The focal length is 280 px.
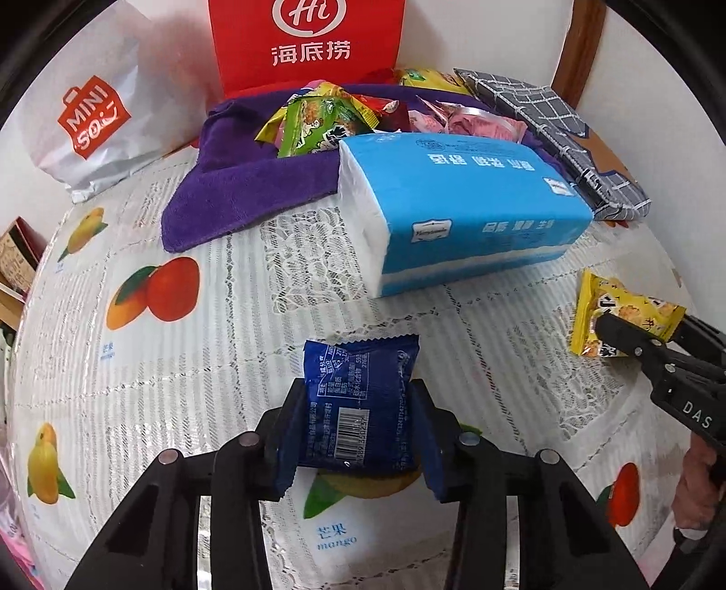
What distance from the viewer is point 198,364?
128mm

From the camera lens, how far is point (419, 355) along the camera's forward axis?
0.449 feet

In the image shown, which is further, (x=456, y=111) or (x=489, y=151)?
(x=456, y=111)

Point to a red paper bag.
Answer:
(308, 41)

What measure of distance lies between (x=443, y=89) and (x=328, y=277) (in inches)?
14.25

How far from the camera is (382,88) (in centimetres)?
27.1

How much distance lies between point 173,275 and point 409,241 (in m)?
0.15

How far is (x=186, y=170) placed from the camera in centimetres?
22.0

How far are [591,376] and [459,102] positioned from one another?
365mm

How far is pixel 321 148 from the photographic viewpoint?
158 mm

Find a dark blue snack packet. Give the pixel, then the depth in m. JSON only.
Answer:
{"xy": [363, 363], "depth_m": 0.111}

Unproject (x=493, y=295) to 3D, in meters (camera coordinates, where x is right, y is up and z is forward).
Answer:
(0.084, 0.012, 0.157)

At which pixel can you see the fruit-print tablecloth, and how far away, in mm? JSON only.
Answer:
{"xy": [181, 408], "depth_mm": 116}

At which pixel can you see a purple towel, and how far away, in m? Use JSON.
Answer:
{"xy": [226, 194], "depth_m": 0.155}

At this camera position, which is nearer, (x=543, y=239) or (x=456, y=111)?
(x=543, y=239)

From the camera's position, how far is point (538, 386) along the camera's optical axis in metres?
0.13

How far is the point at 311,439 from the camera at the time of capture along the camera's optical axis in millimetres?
102

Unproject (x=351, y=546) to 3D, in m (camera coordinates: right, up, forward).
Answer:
(-0.003, -0.096, 0.087)

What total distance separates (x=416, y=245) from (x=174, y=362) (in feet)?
0.45

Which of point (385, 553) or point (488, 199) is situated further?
point (488, 199)

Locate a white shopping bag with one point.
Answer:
[91, 118]

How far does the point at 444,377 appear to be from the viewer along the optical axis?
131mm
